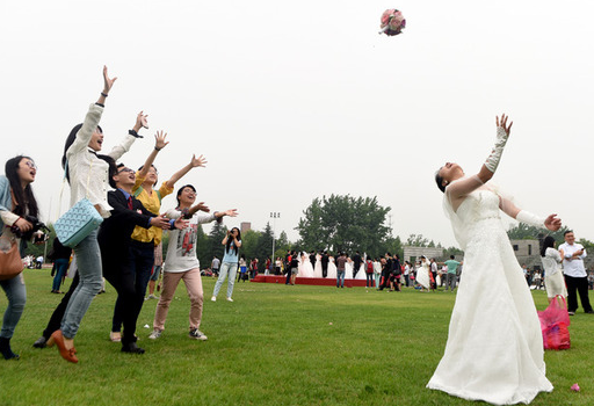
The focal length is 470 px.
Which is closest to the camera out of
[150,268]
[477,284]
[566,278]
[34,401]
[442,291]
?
[34,401]

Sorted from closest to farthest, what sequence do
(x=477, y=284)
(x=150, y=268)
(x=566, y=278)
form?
(x=477, y=284) → (x=150, y=268) → (x=566, y=278)

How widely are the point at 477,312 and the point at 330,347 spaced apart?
2.33 metres

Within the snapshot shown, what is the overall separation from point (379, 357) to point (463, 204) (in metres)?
2.05

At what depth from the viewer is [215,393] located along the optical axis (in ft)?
12.4

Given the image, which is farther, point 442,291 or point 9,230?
point 442,291

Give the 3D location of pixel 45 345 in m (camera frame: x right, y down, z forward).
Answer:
(-2.97, 1.68, 5.55)

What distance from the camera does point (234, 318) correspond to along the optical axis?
9.12m

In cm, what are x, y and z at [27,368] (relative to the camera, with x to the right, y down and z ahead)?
(-255, 156, 444)

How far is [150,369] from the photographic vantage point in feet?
15.0

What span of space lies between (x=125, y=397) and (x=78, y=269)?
6.45 ft

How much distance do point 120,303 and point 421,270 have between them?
23358mm

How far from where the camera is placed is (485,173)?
4.29 metres

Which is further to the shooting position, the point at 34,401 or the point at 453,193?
the point at 453,193

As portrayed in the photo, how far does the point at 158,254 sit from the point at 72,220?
6909 millimetres

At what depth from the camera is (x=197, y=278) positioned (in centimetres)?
661

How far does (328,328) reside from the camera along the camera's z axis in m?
7.90

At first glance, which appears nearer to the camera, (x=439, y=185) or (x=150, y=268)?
(x=439, y=185)

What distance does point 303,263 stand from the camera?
3342cm

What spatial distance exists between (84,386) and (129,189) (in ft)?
9.13

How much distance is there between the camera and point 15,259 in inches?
179

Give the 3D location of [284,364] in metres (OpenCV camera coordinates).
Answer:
(-0.13, 1.69, 4.95)

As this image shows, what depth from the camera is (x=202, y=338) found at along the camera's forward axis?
646 cm
